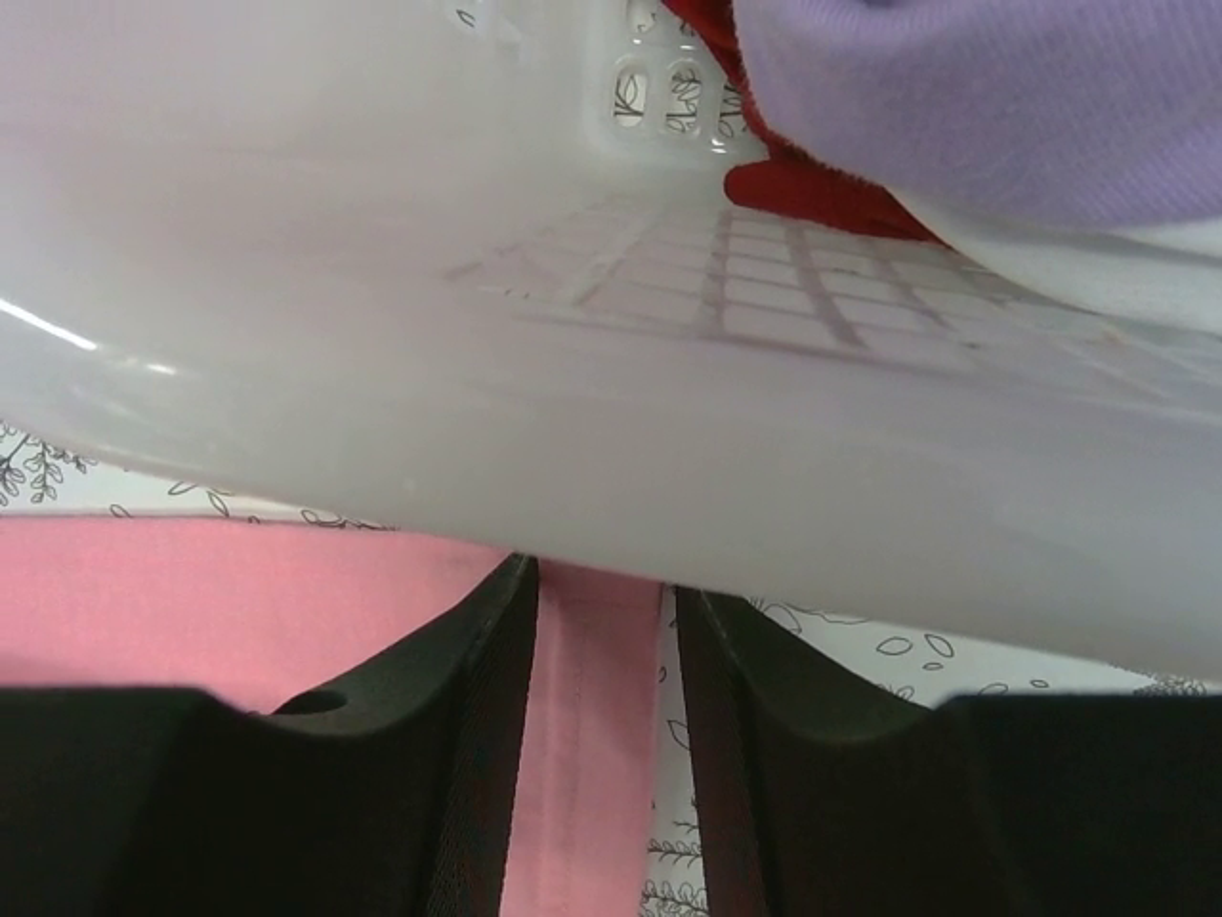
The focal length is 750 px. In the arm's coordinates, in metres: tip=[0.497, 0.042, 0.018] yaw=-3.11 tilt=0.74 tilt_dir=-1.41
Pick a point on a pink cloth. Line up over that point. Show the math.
Pink cloth: at (249, 612)
Going straight down, the gripper lands at: (607, 557)
Gap right in the image ≈ -0.082 m
Gap up in the image ≈ -0.016 m
Image right, in the arm's axes = (cos(yaw), sin(yaw)) = (cos(-3.11), sin(-3.11)) = (-1.000, -0.032)
Image up, in the arm's axes = (-sin(yaw), cos(yaw)) = (0.032, -1.000)
Move = gap right · image right + gap up · image up = -0.082 · (-1.000, -0.032) + (-0.016) · (0.032, -1.000) = (0.081, 0.019) m
Goal = tip + move = (0.497, 0.042) + (0.081, 0.019) = (0.578, 0.061) m
Length of the move = √(0.081² + 0.019²) = 0.083 m
Lined up to begin with (within 0.02 m)? 0.083 ≥ 0.02, so no
